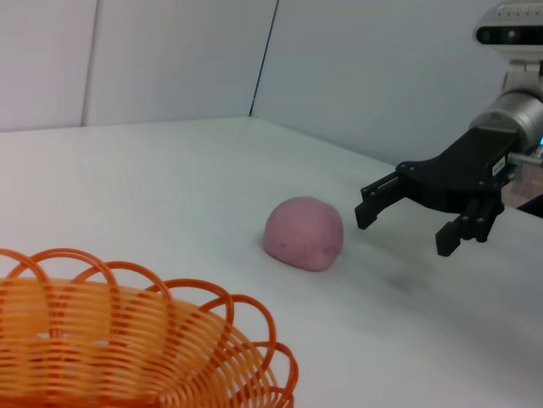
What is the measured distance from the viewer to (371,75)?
0.852 m

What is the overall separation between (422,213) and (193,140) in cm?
31.3

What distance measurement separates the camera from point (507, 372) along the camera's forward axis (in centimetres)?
34.8

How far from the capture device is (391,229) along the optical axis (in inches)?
22.01

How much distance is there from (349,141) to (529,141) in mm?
492

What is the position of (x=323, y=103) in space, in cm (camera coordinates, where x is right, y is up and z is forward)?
(10.0, 17.9, 89.9)

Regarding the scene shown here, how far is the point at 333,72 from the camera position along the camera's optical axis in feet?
2.886

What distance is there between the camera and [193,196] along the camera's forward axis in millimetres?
507

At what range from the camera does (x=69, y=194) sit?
443 mm

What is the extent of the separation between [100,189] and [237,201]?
0.134 m

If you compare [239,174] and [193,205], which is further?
[239,174]

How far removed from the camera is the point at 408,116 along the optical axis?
0.839 m

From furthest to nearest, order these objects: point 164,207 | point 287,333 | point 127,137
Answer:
point 127,137 > point 164,207 > point 287,333

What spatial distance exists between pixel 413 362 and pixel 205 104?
0.591m

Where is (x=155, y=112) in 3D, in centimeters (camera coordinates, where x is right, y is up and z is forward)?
(-15.5, 13.2, 73.1)

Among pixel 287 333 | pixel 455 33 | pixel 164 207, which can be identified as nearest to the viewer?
pixel 287 333

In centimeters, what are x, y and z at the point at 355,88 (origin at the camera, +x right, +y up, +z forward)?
(15.0, 19.7, 86.9)

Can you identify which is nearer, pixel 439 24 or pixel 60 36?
pixel 60 36

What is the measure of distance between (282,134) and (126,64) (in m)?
0.311

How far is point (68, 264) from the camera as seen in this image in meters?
0.340

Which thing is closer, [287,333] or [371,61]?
[287,333]

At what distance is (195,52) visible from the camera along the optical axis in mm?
754

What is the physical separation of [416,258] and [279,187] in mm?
180
